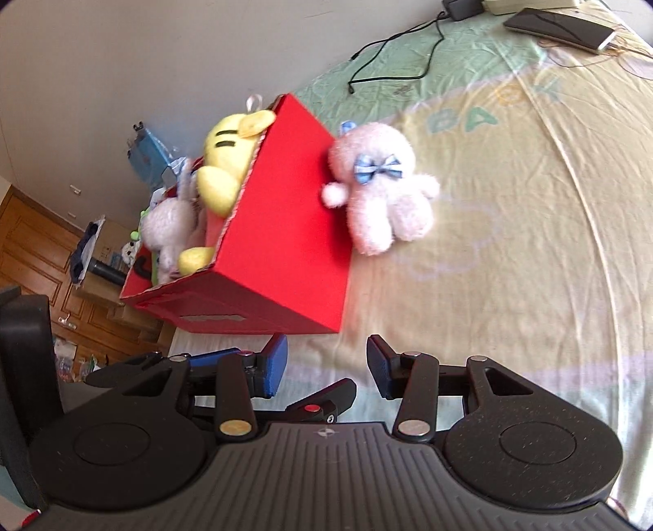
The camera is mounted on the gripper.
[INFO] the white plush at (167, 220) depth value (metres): 0.30
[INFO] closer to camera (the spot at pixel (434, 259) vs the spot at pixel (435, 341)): spot at pixel (435, 341)
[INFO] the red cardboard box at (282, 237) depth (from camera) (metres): 0.22
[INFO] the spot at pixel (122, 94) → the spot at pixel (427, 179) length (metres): 1.00
